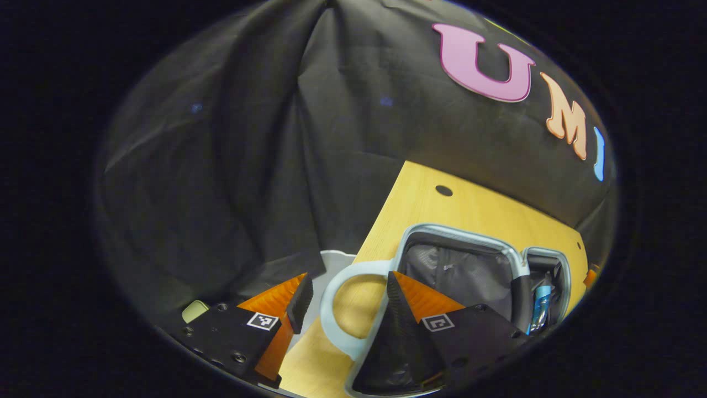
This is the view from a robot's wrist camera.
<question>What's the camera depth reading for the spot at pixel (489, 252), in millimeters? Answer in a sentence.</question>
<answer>The distance between the lens and the spot at pixel (489, 252) is 214mm.</answer>
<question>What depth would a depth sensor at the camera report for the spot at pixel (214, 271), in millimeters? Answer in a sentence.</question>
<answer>The range from the camera to the spot at pixel (214, 271) is 429mm.</answer>
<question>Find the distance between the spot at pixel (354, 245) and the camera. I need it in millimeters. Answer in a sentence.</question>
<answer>Looking through the camera, the spot at pixel (354, 245) is about 912mm away.</answer>
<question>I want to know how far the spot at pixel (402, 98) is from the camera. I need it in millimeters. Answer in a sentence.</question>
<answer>From the viewpoint of this photo, the spot at pixel (402, 98) is 409mm away.</answer>
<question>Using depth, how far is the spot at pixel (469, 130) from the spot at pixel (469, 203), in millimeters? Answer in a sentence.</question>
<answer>The real-world distance between the spot at pixel (469, 130) and the spot at pixel (469, 203) is approximately 242mm.</answer>
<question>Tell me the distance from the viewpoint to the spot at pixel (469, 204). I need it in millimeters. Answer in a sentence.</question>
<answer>The z-distance from the camera to the spot at pixel (469, 204) is 404mm.</answer>
